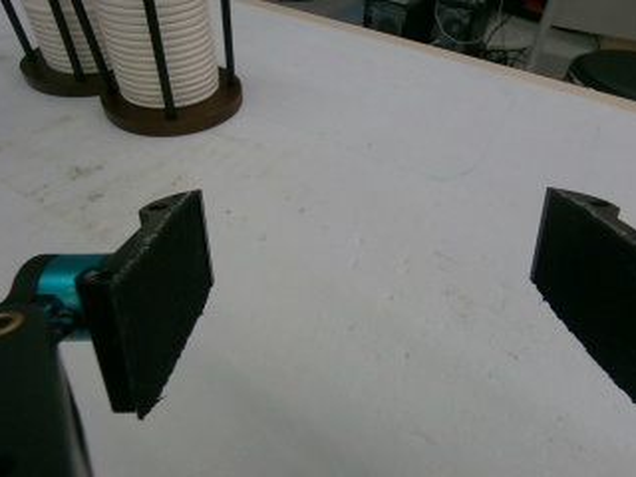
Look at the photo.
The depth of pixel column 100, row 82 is 0.35 m.
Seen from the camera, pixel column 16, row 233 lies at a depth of 0.25 m.
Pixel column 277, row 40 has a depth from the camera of 0.45 m.
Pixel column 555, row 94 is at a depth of 0.39 m.
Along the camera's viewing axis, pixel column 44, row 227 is 0.25 m out.
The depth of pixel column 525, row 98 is 0.38 m.
